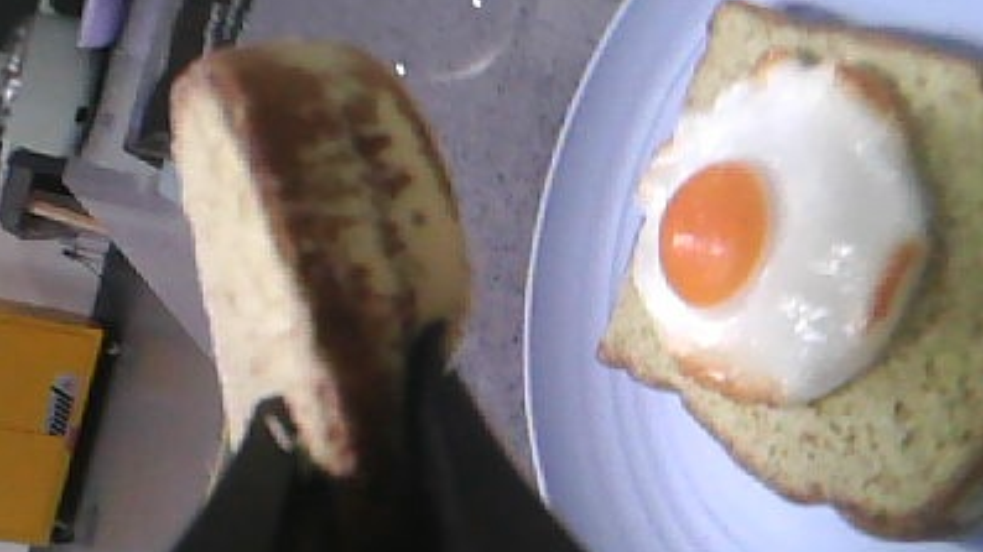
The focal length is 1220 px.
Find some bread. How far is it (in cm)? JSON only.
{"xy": [315, 184], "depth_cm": 10.5}
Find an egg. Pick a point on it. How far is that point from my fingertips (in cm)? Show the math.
Where the fingertips would meet: at (375, 484), depth: about 11.7 cm
Egg: at (783, 238), depth: about 28.1 cm
Ahead = object depth - fingertip depth = 28.1 - 11.7 = 16.4 cm
Right of the fingertips: about 9.8 cm
Down from the fingertips: about -1.2 cm
Straight-line distance = sqrt(ahead^2 + right^2 + down^2) = sqrt(16.4^2 + 9.8^2 + (-1.2)^2) = 19.1 cm
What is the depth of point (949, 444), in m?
0.236
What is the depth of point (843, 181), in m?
0.269
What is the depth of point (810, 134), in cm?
28.2
